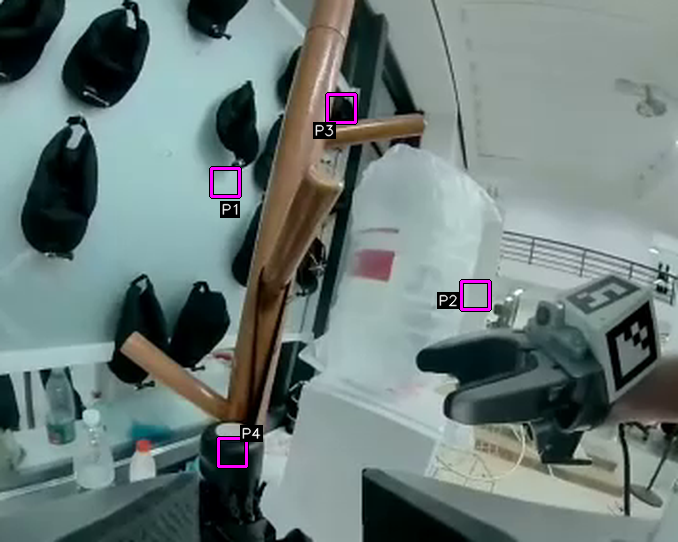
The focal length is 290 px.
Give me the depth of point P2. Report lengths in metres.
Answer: 1.9 metres
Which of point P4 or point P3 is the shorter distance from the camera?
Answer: point P4
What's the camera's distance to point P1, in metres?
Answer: 0.8 metres
